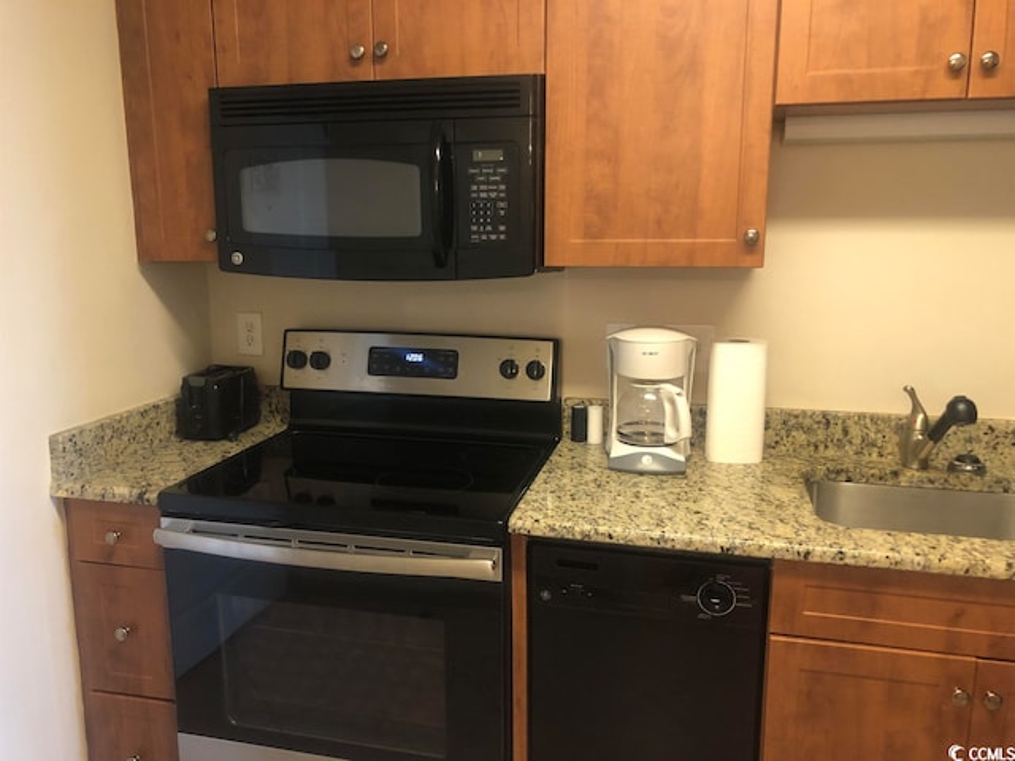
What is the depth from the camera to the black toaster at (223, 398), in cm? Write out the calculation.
Edges: (175, 402), (261, 402)
True span across the view ≈ 21.2 cm
Span in pixels = 261 - 175 = 86 px
Focal length ≈ 830 px
Distance from the camera = focal length · true span / span in pixels = 830 · 21.2 / 86 = 204.6 cm
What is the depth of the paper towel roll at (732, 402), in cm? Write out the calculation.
Edges: (738, 339), (734, 465)
True span across the view ≈ 27.8 cm
Span in pixels = √((738 - 734)² + (465 - 339)²) = 126 px
Distance from the camera = focal length · true span / span in pixels = 830 · 27.8 / 126 = 183.1 cm
